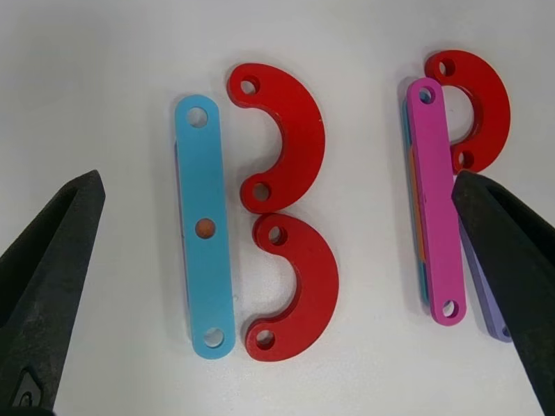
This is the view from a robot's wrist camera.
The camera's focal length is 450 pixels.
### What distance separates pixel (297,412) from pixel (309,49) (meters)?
roughly 0.184 meters

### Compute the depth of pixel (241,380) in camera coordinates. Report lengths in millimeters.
roughly 219 millimeters

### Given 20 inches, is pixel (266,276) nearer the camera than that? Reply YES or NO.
YES

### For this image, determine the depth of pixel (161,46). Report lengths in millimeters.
roughly 207 millimeters

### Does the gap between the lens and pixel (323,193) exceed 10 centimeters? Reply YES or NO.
YES

